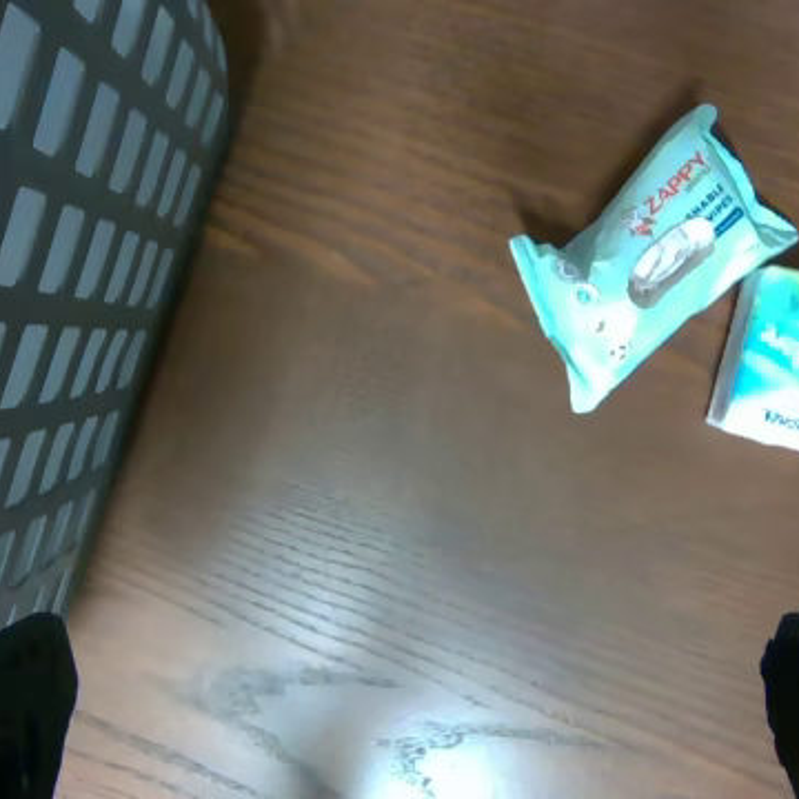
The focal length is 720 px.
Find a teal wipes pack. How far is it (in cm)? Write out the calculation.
Position in the image: (684, 234)
Opposite edges: (544, 330), (750, 183)
Span in the image = √((750 - 544)² + (330 - 183)²) = 253 px
True span ≈ 10.3 cm
Distance = focal length · true span / span in the image = 720 · 10.3 / 253 = 29.3 cm
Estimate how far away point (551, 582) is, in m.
0.343
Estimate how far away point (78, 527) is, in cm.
32.0
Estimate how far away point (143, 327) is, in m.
0.301
